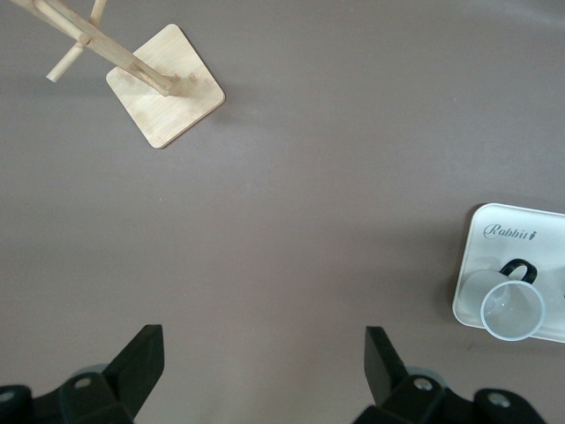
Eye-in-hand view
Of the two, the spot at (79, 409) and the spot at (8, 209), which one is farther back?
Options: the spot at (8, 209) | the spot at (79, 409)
the spot at (8, 209)
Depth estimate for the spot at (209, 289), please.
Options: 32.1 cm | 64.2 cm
64.2 cm
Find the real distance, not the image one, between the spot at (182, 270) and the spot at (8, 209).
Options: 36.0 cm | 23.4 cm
36.0 cm
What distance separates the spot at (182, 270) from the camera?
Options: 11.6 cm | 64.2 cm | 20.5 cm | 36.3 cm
64.2 cm
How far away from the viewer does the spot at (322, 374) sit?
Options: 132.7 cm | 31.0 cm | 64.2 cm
64.2 cm
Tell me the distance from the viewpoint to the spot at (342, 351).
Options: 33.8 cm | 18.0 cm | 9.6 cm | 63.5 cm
63.5 cm
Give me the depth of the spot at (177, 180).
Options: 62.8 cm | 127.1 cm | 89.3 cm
62.8 cm
